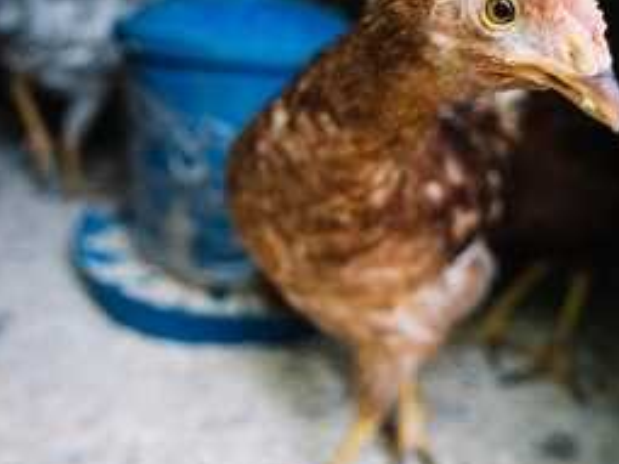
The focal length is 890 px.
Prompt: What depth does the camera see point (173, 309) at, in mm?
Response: 740 mm.

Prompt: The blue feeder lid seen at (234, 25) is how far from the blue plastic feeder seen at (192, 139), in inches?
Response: 4.2 in.

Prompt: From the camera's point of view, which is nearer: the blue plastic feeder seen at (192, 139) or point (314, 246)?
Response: Point (314, 246).

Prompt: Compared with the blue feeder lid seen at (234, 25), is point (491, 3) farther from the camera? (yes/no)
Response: No.

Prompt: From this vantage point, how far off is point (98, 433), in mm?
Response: 640 mm.

